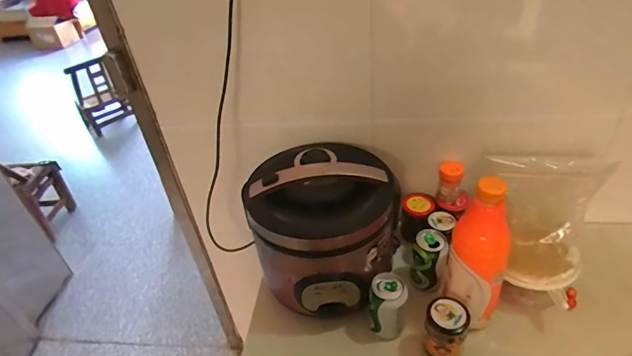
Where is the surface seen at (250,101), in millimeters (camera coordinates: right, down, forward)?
(-128, -151, 805)

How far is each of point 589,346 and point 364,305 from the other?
36.5 cm

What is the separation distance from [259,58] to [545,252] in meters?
0.60

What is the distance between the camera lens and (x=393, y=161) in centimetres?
81.9

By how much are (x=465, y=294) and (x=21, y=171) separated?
1.68m

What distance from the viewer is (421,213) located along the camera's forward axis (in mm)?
834

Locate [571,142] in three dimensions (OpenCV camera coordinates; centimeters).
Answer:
(47.2, -6.5, 75.7)

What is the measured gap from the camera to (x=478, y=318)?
68.4 centimetres

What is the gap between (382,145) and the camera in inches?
31.28

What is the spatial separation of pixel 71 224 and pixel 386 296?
1.60 metres

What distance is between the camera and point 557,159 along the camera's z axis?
0.66m

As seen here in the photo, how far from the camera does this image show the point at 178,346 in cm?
133.8

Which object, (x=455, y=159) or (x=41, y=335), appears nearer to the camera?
(x=455, y=159)

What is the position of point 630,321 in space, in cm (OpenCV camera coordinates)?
(51.9, 23.8, 67.6)

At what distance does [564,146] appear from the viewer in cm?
76.1

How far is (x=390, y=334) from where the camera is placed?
0.71m

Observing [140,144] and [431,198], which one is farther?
[140,144]

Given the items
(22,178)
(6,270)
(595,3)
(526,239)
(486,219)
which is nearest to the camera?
(486,219)

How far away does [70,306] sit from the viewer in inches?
56.83

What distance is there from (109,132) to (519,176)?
7.309ft

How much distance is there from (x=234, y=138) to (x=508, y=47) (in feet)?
6.56

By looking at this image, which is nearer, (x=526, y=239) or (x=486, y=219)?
(x=486, y=219)

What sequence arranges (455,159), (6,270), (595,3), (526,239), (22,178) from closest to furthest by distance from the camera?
(526,239) → (455,159) → (6,270) → (22,178) → (595,3)
